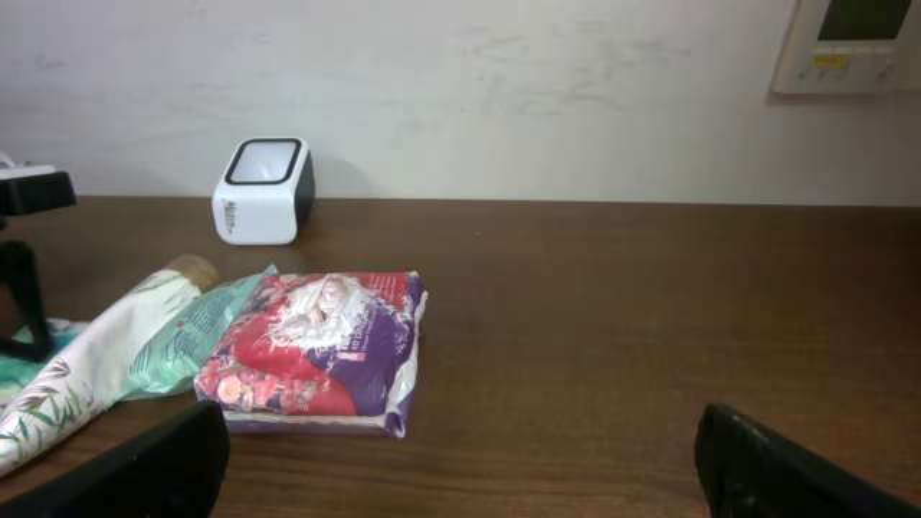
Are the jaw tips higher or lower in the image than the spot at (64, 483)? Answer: higher
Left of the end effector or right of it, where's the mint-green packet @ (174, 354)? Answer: left
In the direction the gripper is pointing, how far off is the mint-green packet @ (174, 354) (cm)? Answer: 17.3 cm
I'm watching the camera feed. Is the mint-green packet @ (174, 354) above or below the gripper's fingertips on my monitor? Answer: above
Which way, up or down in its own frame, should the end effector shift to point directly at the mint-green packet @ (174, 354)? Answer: down
